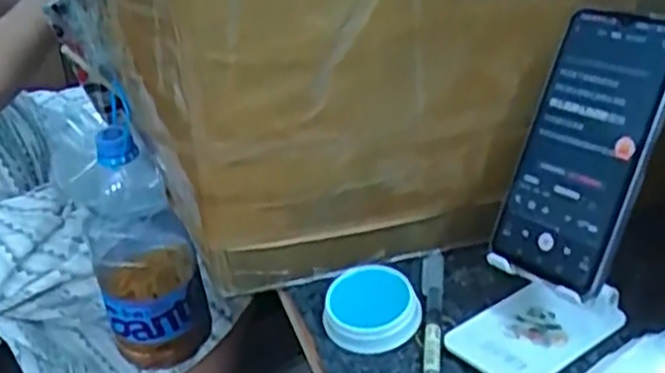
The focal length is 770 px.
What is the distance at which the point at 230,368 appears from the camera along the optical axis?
1150 mm

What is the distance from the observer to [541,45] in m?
0.508

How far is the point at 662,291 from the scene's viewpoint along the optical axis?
52.3cm

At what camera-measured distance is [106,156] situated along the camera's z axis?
664mm

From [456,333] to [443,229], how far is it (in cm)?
9.4

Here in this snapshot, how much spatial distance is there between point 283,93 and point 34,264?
0.572m

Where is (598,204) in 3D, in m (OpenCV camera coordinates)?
(0.150, 0.010, 0.444)

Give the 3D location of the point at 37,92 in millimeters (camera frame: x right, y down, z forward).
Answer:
(-483, -154, 1249)

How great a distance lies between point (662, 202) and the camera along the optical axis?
1.707ft

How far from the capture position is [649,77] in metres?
0.430

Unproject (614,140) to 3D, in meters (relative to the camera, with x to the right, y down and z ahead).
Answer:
(0.158, -0.026, 0.440)

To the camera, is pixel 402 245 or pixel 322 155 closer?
pixel 322 155

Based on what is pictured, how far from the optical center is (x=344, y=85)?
483 millimetres

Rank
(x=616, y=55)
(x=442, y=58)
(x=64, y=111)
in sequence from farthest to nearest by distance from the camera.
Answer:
(x=64, y=111)
(x=442, y=58)
(x=616, y=55)

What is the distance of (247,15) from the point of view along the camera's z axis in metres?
0.447

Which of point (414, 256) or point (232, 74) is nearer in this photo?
point (232, 74)

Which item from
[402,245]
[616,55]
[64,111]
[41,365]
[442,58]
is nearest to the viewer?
[616,55]

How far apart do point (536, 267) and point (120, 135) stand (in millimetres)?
360

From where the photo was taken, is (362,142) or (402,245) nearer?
(362,142)

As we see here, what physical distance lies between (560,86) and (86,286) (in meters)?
0.668

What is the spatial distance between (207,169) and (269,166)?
0.143 feet

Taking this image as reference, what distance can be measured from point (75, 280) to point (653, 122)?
28.21 inches

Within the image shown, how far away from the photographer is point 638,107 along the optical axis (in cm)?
43.1
